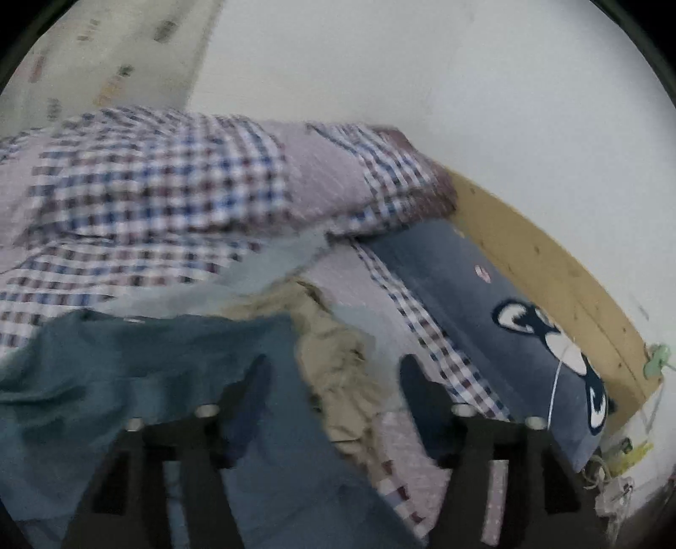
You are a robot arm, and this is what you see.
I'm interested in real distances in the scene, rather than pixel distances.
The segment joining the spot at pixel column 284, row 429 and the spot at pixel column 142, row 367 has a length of 171 mm.
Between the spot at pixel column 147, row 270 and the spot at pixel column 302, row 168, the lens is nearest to the spot at pixel column 147, row 270.
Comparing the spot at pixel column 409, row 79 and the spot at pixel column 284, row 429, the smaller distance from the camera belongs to the spot at pixel column 284, row 429.
